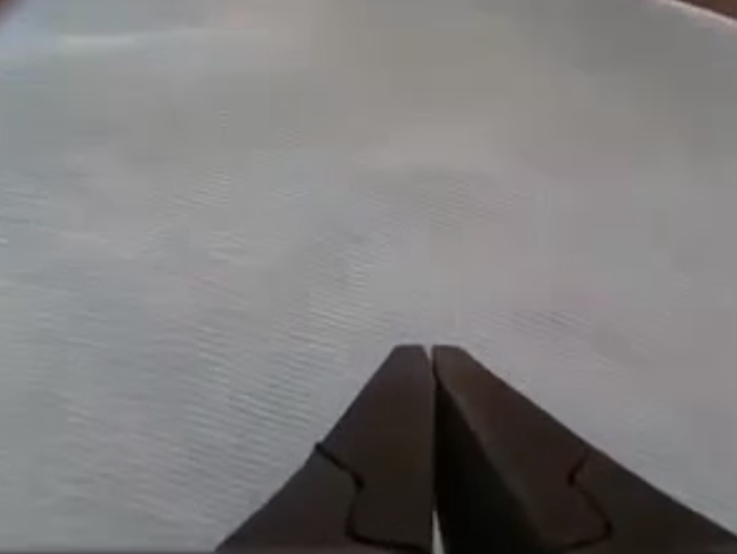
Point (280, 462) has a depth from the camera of 13.7 centimeters.
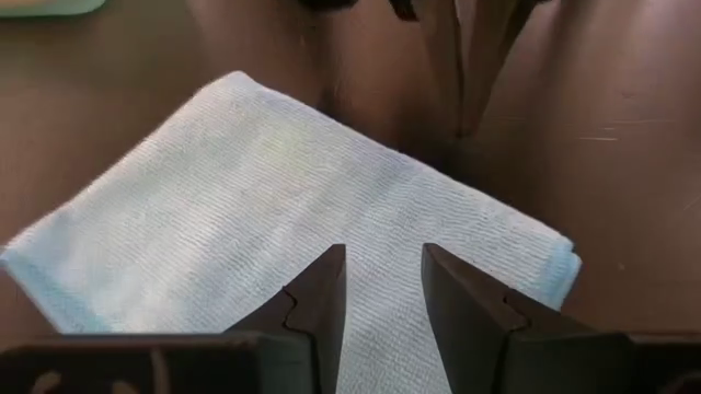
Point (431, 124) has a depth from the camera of 19.9 centimeters.
